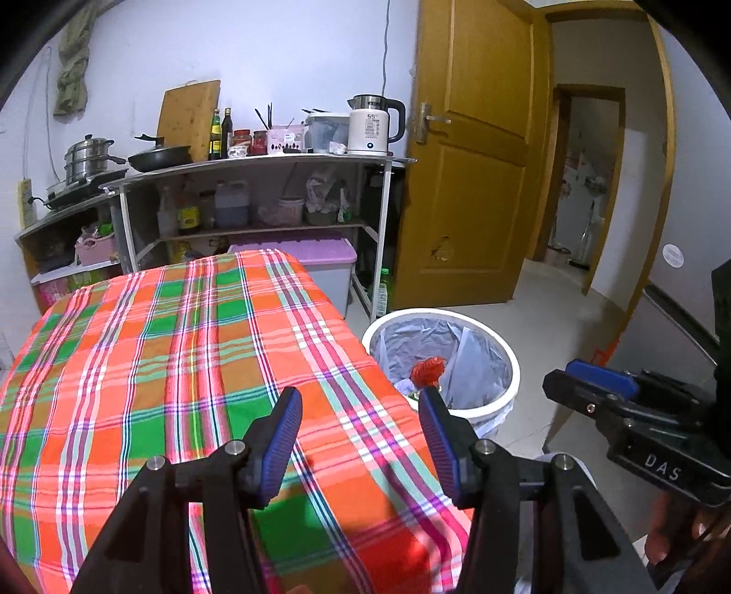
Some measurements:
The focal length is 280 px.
What is the distance between the camera and point (x=187, y=283)? I need it in cm. 42.1 cm
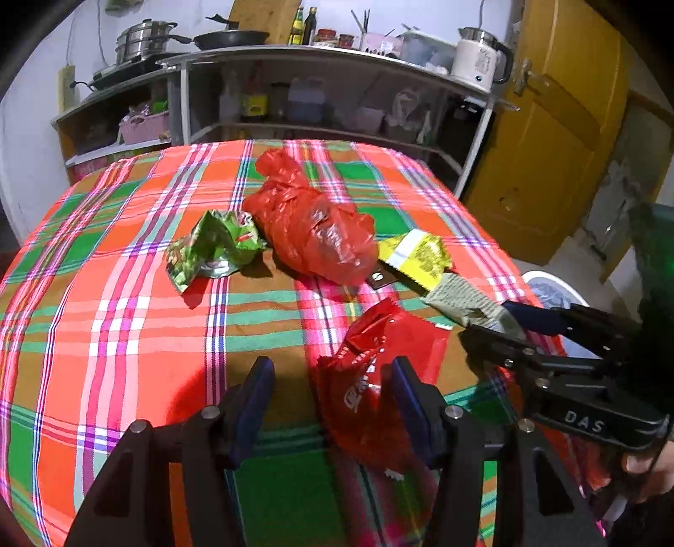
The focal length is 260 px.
What is the distance between the camera and point (x=478, y=260)? I need it in cm. 21.1 cm
